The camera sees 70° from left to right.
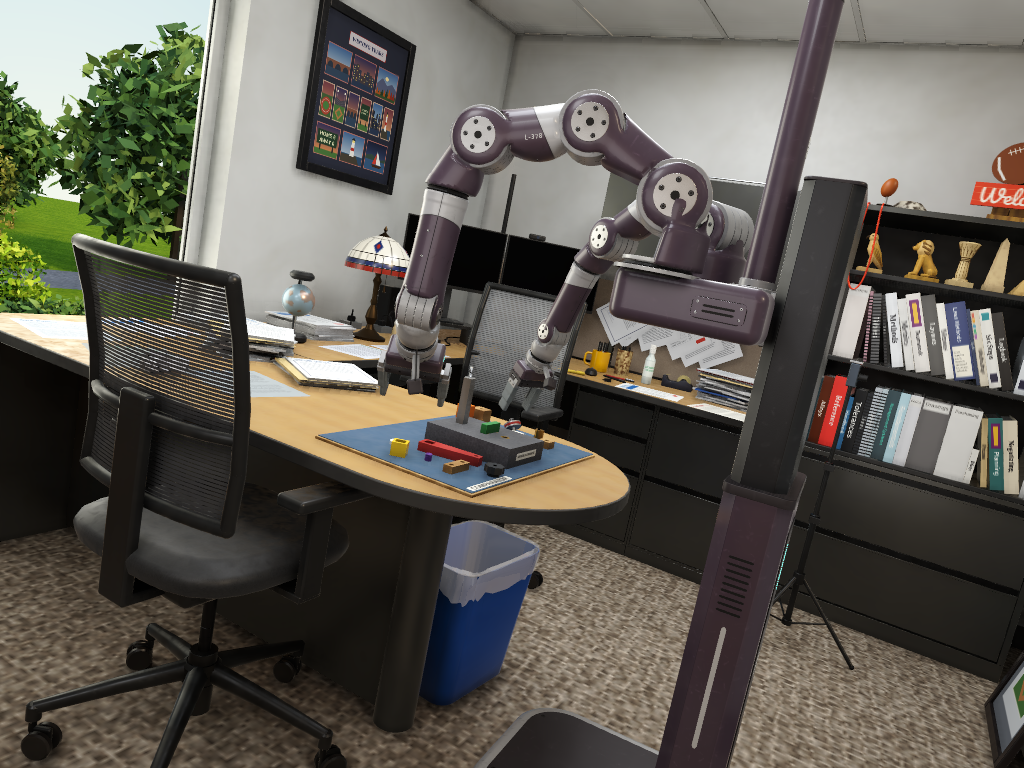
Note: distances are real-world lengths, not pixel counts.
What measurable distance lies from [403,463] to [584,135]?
733mm

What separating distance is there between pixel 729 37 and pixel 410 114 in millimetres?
1593

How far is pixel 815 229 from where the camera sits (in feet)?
3.52

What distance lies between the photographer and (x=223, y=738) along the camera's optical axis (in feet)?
5.49

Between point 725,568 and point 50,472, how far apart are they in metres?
2.26

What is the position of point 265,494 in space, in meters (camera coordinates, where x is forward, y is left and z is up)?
(1.736, 0.581, -0.260)

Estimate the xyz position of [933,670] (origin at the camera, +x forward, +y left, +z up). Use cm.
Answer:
(275.7, -157.7, -107.2)

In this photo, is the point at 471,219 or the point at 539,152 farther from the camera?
the point at 471,219

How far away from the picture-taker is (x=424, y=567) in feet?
5.71

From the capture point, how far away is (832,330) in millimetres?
1182

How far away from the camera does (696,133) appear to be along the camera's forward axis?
3705 mm

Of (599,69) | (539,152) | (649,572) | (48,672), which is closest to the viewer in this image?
(539,152)

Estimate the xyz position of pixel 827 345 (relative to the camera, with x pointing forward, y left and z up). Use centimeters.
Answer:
(114.6, -49.1, 6.0)

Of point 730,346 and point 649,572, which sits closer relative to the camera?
point 649,572

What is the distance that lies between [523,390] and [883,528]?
1.52 m

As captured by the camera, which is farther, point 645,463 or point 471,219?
point 471,219

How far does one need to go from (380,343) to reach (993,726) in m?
2.58

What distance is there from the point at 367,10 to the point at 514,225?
4.637ft

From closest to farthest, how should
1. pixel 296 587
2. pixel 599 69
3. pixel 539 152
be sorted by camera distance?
pixel 539 152, pixel 296 587, pixel 599 69

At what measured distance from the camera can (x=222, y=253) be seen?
286.8 cm

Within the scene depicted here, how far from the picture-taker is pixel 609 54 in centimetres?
391.3

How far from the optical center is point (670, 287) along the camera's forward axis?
1060mm

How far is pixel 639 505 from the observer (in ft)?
10.68
